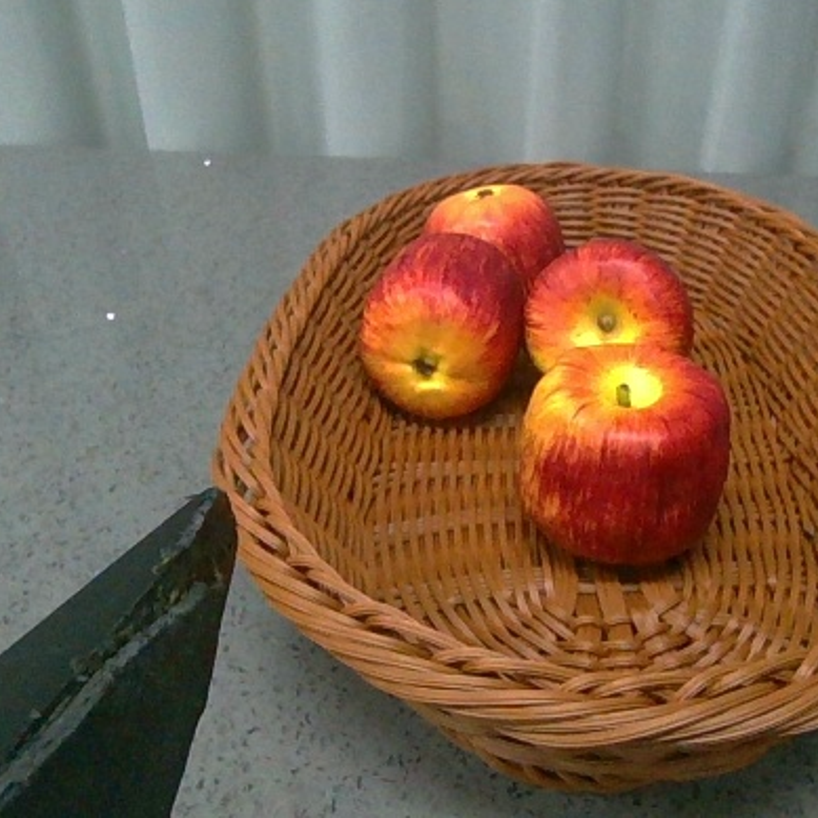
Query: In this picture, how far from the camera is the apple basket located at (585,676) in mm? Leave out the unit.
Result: 180
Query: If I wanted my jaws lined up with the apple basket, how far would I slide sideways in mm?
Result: right by 10
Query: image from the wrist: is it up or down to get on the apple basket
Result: down
